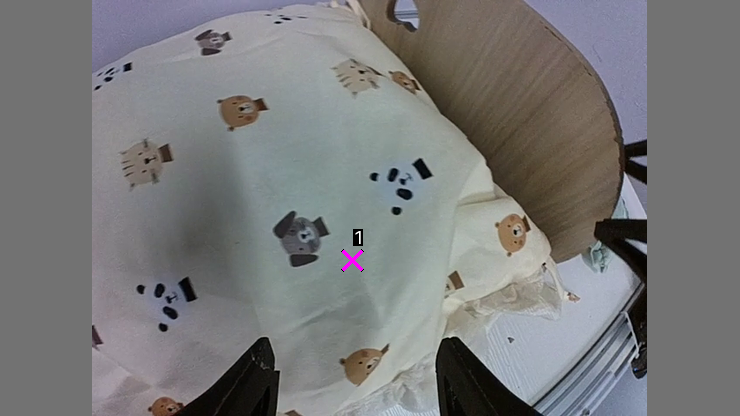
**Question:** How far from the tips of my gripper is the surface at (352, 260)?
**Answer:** 65 mm

